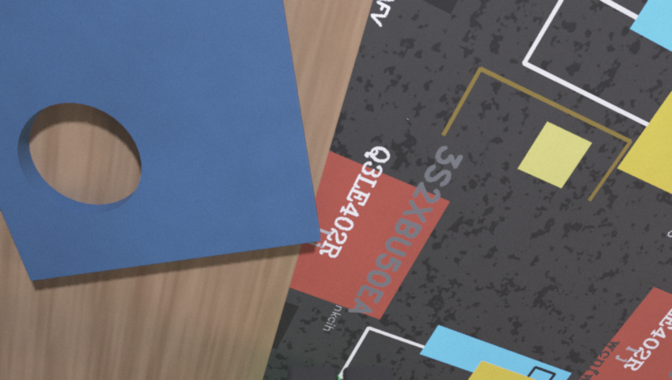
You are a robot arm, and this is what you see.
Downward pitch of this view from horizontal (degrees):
66°
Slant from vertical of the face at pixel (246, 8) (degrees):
90°
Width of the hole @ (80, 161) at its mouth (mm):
53 millimetres
